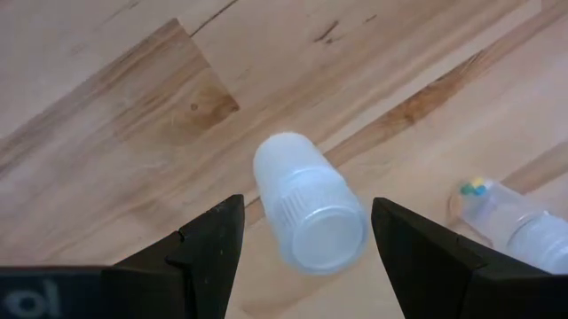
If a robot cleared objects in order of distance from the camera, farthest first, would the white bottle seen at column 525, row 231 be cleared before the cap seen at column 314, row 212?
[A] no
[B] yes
B

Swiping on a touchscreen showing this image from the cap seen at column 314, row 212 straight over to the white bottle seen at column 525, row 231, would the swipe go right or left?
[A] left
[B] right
B

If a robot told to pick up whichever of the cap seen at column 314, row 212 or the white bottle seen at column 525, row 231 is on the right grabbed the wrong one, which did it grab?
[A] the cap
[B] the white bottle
A

